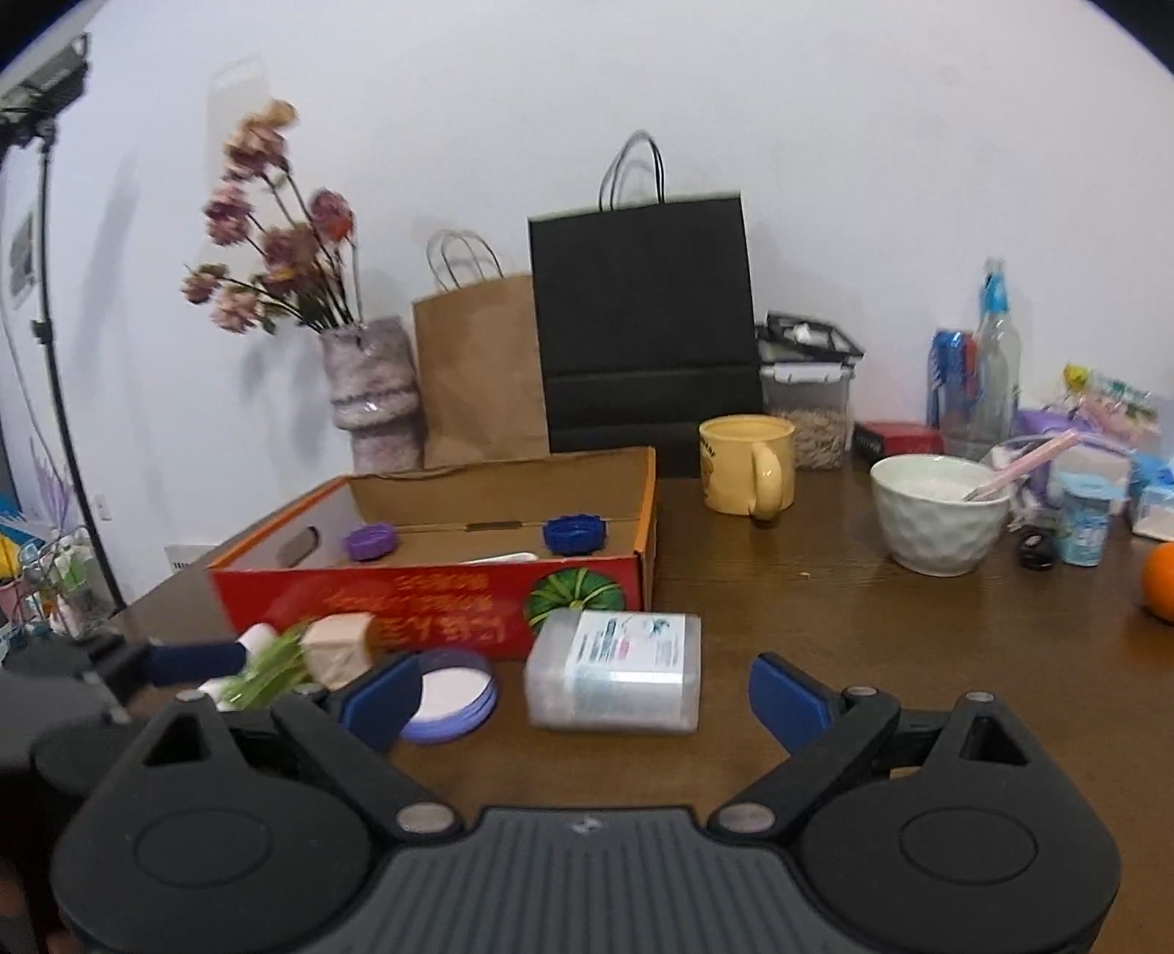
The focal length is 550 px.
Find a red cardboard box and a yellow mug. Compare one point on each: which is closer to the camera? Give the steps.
Red cardboard box: at (441, 588), depth ~ 30.8 cm
Yellow mug: at (749, 474), depth ~ 47.3 cm
Depths: 30.8 < 47.3
Closer to the camera: red cardboard box
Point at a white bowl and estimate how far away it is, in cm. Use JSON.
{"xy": [936, 511], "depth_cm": 31.3}
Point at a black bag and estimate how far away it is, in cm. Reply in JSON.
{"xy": [646, 323], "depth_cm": 56.9}
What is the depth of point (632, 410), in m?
0.611
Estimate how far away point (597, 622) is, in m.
0.278
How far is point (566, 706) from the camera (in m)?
0.248
